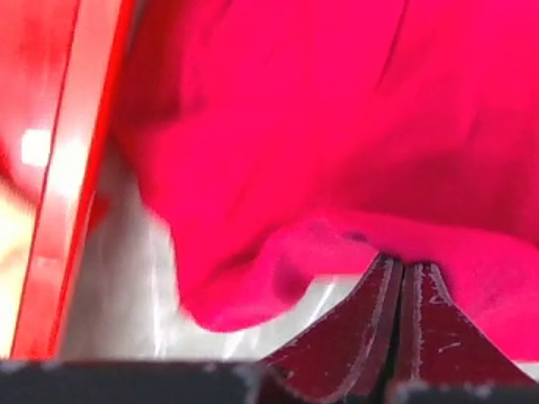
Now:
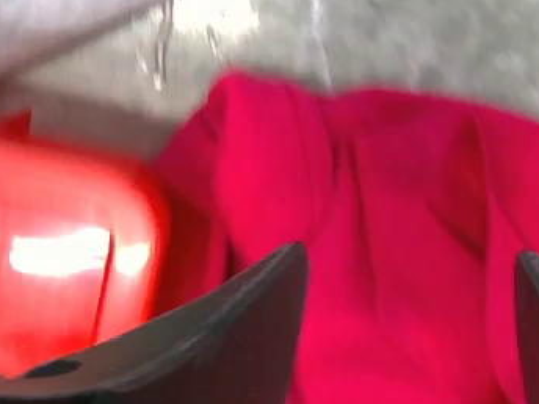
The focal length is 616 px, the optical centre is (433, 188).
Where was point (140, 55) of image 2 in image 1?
out of view
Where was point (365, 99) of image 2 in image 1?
out of view
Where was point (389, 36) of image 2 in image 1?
out of view
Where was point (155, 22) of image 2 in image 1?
out of view
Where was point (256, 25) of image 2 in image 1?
out of view
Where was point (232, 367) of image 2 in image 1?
on the gripper
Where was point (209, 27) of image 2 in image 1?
out of view
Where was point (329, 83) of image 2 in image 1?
out of view
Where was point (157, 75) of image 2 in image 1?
out of view
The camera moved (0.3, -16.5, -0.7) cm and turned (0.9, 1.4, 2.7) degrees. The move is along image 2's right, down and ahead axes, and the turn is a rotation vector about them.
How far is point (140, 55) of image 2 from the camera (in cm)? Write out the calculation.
Same point in image 1: out of view, so can't triangulate
Depth by eye: about 22.7 cm
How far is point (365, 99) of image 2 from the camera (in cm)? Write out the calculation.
Same point in image 1: out of view, so can't triangulate
Depth by eye: about 24.6 cm
